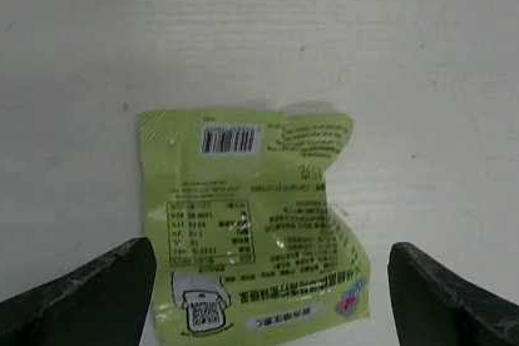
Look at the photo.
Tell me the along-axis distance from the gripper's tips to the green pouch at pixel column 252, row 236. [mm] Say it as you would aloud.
twenty-one millimetres

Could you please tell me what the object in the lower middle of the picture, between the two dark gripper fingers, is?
A green snack packet

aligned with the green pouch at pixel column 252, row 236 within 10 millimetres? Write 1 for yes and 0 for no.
0

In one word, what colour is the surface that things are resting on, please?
White

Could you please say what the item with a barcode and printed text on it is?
A small green packet

